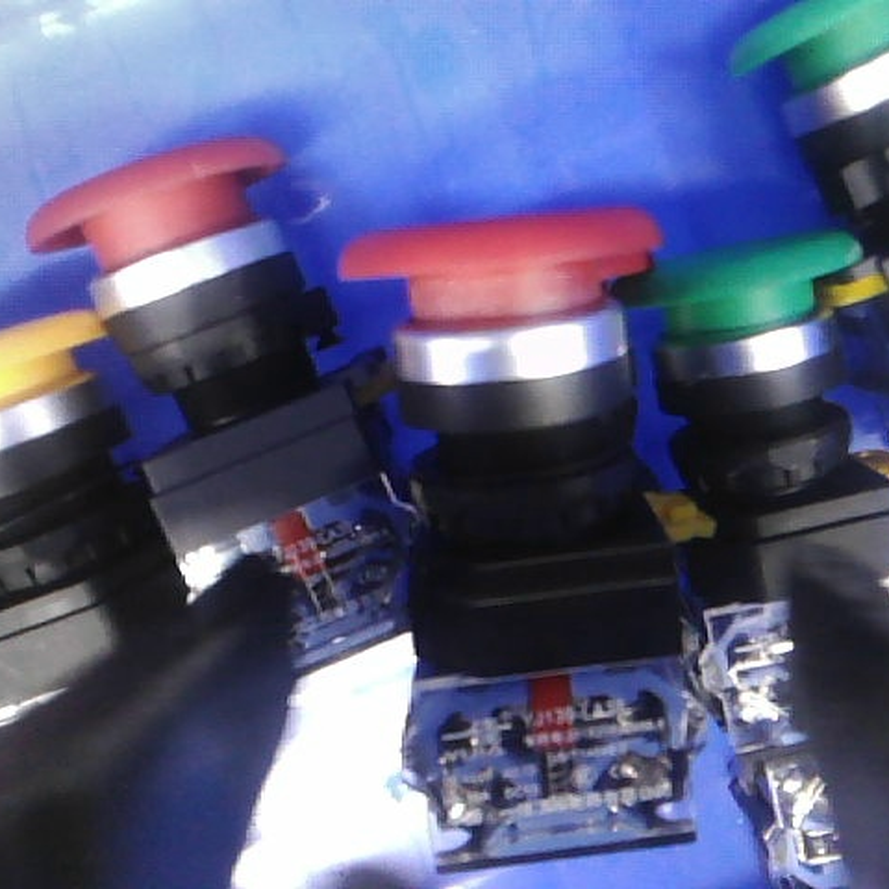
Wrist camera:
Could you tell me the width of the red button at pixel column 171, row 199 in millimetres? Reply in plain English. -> Around 13 mm across.
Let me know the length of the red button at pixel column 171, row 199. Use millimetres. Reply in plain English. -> I'd guess 37 mm.
